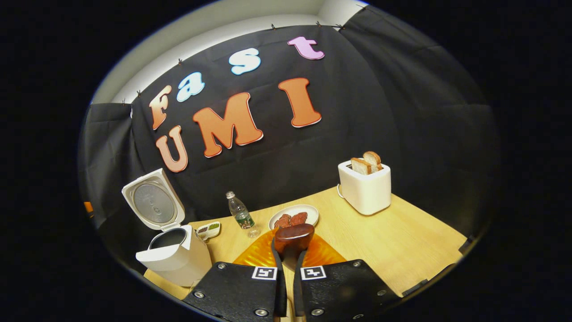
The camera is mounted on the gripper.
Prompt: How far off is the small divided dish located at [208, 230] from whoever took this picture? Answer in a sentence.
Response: In this image, the depth of the small divided dish located at [208, 230] is roughly 583 mm.

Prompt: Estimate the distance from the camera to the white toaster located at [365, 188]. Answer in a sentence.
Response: In camera coordinates, the white toaster located at [365, 188] has a depth of 367 mm.

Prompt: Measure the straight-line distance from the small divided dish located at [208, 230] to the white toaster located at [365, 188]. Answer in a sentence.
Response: The real-world distance between the small divided dish located at [208, 230] and the white toaster located at [365, 188] is approximately 740 mm.

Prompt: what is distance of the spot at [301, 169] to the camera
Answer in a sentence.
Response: The depth of the spot at [301, 169] is 760 mm.

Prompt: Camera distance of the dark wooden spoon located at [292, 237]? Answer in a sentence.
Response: The range from the camera to the dark wooden spoon located at [292, 237] is 92 mm.

